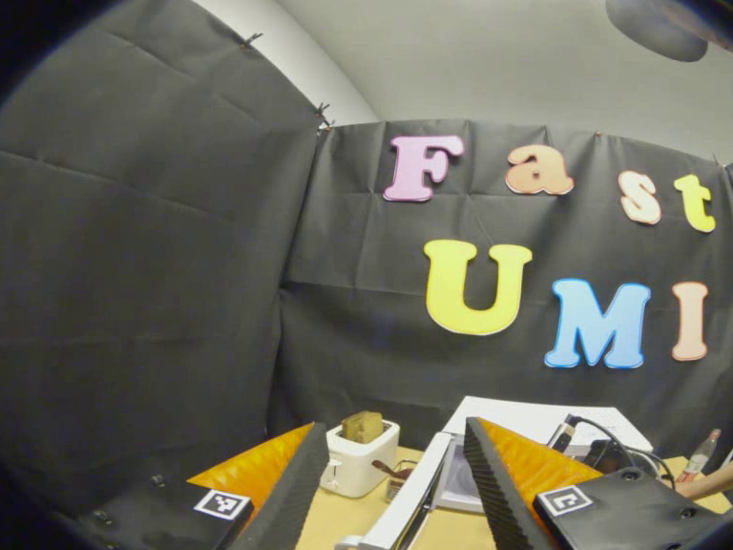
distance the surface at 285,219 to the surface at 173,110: 623 millimeters
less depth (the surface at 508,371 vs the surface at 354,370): the surface at 508,371
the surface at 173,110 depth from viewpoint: 641 millimeters
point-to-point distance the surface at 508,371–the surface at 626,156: 1139 millimeters
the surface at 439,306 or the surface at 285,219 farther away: the surface at 285,219
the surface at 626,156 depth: 840 millimeters
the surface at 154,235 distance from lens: 668 millimeters
